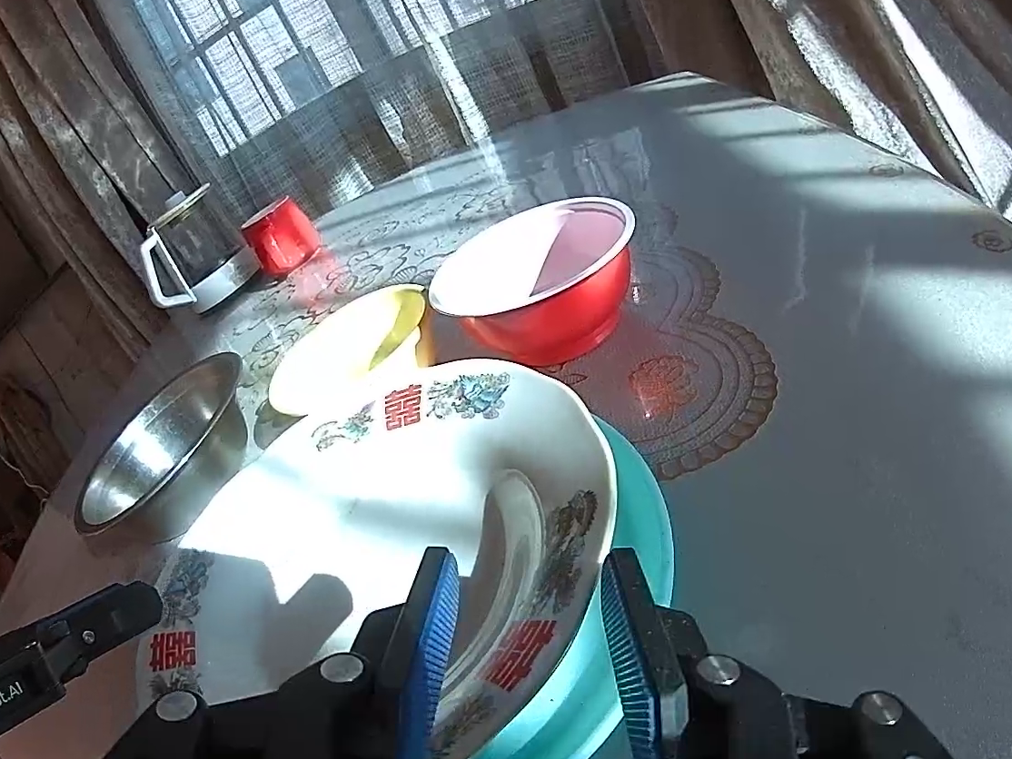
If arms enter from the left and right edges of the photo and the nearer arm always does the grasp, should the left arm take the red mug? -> Yes.
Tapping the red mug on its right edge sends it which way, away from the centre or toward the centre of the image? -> Away from the centre.
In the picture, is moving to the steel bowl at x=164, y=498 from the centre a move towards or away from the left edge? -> Towards.
